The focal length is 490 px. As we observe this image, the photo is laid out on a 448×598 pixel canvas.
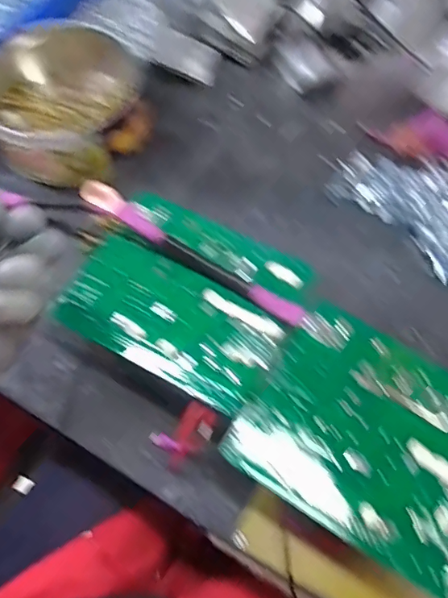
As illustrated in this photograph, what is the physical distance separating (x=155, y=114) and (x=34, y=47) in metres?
0.145

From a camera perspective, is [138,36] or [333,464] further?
[138,36]

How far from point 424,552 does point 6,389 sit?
0.308 metres

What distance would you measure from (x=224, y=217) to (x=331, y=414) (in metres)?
0.231

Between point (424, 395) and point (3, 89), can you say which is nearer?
point (424, 395)

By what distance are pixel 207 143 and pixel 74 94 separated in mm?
155

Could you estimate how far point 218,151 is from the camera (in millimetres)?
491

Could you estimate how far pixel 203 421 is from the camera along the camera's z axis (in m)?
0.325

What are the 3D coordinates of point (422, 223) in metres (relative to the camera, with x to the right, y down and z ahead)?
(0.178, -0.067, 0.437)

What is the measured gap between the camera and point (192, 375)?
1.055 ft

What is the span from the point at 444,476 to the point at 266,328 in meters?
0.141

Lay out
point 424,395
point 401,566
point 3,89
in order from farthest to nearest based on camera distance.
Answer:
1. point 3,89
2. point 424,395
3. point 401,566

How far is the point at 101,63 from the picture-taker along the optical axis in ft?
1.874

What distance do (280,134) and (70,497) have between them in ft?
1.487

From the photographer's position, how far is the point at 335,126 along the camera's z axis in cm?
50.2

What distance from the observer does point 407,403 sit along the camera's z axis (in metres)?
0.299

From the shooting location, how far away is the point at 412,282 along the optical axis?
41.9 centimetres

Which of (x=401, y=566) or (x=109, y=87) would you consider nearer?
(x=401, y=566)

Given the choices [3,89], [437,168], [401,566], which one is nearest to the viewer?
[401,566]

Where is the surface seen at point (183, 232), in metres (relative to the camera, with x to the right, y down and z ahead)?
(-0.030, -0.049, 0.366)

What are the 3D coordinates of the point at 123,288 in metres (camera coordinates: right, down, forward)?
(-0.073, -0.008, 0.356)

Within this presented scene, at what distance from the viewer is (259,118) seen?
20.21 inches

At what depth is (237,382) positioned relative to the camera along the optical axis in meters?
0.316
